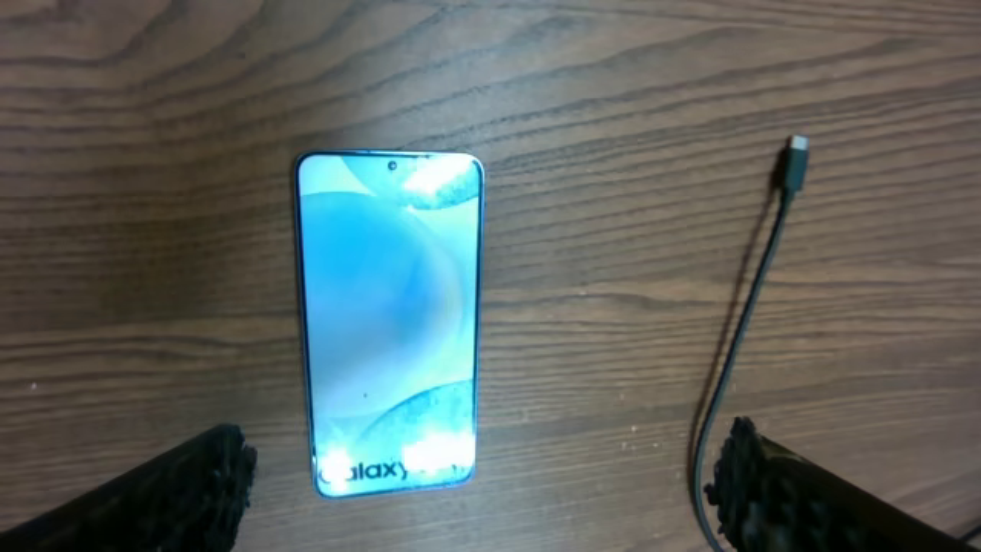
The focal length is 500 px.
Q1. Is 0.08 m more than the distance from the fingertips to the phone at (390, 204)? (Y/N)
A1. N

